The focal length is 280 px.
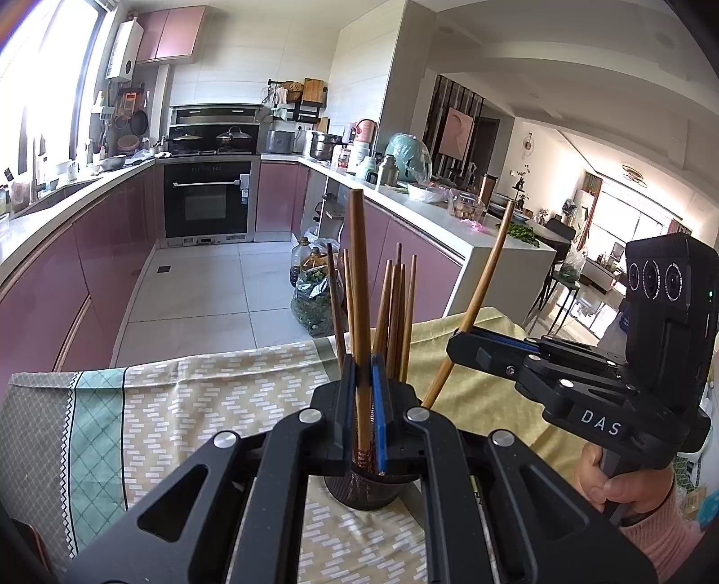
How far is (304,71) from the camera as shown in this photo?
208.5 cm

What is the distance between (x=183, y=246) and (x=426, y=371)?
7.854ft

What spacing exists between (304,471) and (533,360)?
0.373 ft

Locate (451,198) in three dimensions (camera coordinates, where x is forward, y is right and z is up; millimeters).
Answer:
(970, 340, 353)

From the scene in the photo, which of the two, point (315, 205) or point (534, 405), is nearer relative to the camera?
point (534, 405)

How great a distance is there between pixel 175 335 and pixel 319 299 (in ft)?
2.733

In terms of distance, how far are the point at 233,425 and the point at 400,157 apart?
5.428 ft

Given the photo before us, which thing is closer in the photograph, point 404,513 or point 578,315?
point 404,513

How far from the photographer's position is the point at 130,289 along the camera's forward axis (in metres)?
1.243

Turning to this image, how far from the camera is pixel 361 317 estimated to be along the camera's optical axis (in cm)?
11.2

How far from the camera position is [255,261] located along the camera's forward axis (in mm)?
2083

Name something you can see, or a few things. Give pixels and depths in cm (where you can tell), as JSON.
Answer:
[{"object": "pink sleeve", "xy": [662, 538]}, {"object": "leaning chopstick", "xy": [482, 287]}, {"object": "patterned tablecloth", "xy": [179, 395], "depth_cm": 25.4}, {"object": "dark mesh cup", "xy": [364, 491]}, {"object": "oven", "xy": [206, 201], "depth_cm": 195.2}, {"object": "tiled kitchen floor", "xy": [201, 287], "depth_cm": 164.8}]

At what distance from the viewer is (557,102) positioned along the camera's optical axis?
223.7 centimetres

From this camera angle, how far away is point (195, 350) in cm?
120.4

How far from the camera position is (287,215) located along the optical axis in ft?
7.818

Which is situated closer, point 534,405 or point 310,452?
point 310,452

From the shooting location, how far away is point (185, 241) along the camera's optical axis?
6.635 feet

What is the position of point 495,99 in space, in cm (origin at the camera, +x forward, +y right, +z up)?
(315.8, 207.8, 297.3)
